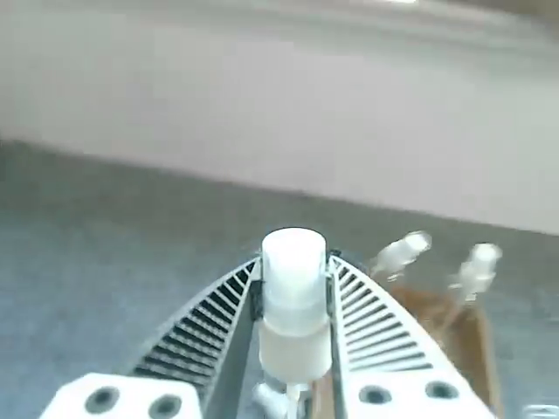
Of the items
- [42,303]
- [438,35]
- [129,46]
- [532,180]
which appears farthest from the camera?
[532,180]

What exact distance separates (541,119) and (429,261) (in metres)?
0.203

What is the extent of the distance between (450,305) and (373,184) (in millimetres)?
209

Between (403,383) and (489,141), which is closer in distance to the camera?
(403,383)

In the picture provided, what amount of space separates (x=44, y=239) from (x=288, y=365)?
1.454 ft

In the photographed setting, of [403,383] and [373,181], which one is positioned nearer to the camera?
[403,383]

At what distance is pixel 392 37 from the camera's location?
405mm

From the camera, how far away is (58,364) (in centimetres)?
37.4

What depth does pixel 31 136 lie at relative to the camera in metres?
0.575

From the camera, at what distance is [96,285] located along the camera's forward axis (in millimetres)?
438

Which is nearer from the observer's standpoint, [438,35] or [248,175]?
[438,35]

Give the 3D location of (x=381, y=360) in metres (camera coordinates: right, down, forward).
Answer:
(0.023, 0.033, 0.087)

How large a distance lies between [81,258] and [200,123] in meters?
0.219

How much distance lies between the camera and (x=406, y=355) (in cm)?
8.7

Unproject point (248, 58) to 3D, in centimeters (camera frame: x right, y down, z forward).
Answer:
(-3.4, -16.9, 44.4)

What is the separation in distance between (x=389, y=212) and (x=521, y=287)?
0.180 metres

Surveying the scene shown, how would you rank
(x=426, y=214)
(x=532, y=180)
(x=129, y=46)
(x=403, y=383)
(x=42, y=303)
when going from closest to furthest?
(x=403, y=383) → (x=42, y=303) → (x=129, y=46) → (x=532, y=180) → (x=426, y=214)

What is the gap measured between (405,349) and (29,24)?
549 millimetres

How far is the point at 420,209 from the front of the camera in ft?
1.806

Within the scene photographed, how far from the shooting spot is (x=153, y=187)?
0.556 meters

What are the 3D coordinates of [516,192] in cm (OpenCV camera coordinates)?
(30.4, -2.1, 50.7)

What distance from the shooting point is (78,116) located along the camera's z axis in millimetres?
538

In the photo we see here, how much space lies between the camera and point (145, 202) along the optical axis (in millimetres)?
534
